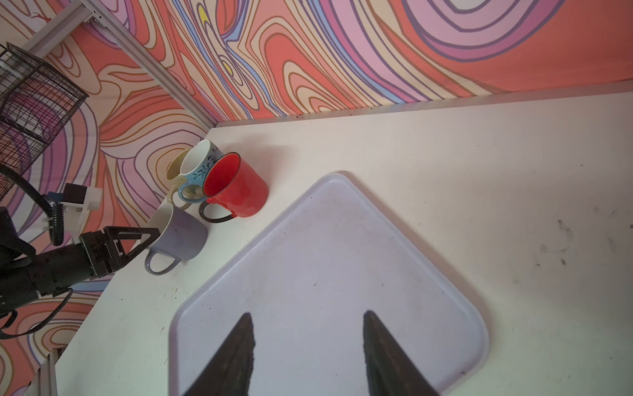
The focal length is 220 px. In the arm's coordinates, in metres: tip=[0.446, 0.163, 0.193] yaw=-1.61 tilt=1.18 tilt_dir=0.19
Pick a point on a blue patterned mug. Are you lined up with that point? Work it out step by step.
Blue patterned mug: at (203, 155)
Going straight down, the gripper lands at: (387, 354)
Gap right in the picture ~ -0.271 m
Gap up in the picture ~ 0.321 m
Picture right, in the arm's axes = (cos(yaw), sin(yaw)) = (cos(-1.61), sin(-1.61)) = (-0.039, -0.999)
Picture up, in the arm's axes = (-sin(yaw), cos(yaw)) = (0.999, -0.039)
Move = gap right * picture right + gap up * picture up = -0.271 * (-0.039, -0.999) + 0.321 * (0.999, -0.039) = (0.331, 0.258) m
Goal = tip + move = (0.446, 0.163) + (0.331, 0.258) = (0.777, 0.421) m
Distance to move = sqrt(0.331**2 + 0.258**2) = 0.420 m
Lined up (within 0.02 m)? 0.420 >= 0.02, so no
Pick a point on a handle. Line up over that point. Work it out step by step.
Handle: at (152, 252)
Going straight down, the gripper lands at: (387, 354)
Gap right in the picture ~ -0.385 m
Gap up in the picture ~ 0.165 m
Picture right, in the arm's axes = (cos(yaw), sin(yaw)) = (cos(-1.61), sin(-1.61)) = (-0.039, -0.999)
Picture up, in the arm's axes = (-sin(yaw), cos(yaw)) = (0.999, -0.039)
Move = gap right * picture right + gap up * picture up = -0.385 * (-0.039, -0.999) + 0.165 * (0.999, -0.039) = (0.180, 0.378) m
Goal = tip + move = (0.446, 0.163) + (0.180, 0.378) = (0.626, 0.541) m
Distance to move = sqrt(0.180**2 + 0.378**2) = 0.419 m
Already lined up (within 0.02 m)? 0.419 >= 0.02, so no
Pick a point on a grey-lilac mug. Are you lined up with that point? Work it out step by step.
Grey-lilac mug: at (181, 241)
Going straight down, the gripper lands at: (387, 354)
Gap right in the picture ~ -0.338 m
Gap up in the picture ~ 0.183 m
Picture right, in the arm's axes = (cos(yaw), sin(yaw)) = (cos(-1.61), sin(-1.61)) = (-0.039, -0.999)
Picture up, in the arm's axes = (-sin(yaw), cos(yaw)) = (0.999, -0.039)
Move = gap right * picture right + gap up * picture up = -0.338 * (-0.039, -0.999) + 0.183 * (0.999, -0.039) = (0.196, 0.331) m
Goal = tip + move = (0.446, 0.163) + (0.196, 0.331) = (0.642, 0.494) m
Distance to move = sqrt(0.196**2 + 0.331**2) = 0.385 m
Lined up (within 0.02 m)? 0.385 >= 0.02, so no
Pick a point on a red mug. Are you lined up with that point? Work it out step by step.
Red mug: at (234, 187)
Going straight down, the gripper lands at: (387, 354)
Gap right in the picture ~ -0.182 m
Gap up in the picture ~ 0.219 m
Picture right, in the arm's axes = (cos(yaw), sin(yaw)) = (cos(-1.61), sin(-1.61)) = (-0.039, -0.999)
Picture up, in the arm's axes = (-sin(yaw), cos(yaw)) = (0.999, -0.039)
Move = gap right * picture right + gap up * picture up = -0.182 * (-0.039, -0.999) + 0.219 * (0.999, -0.039) = (0.226, 0.173) m
Goal = tip + move = (0.446, 0.163) + (0.226, 0.173) = (0.672, 0.336) m
Distance to move = sqrt(0.226**2 + 0.173**2) = 0.285 m
Lined up (within 0.02 m)? 0.285 >= 0.02, so no
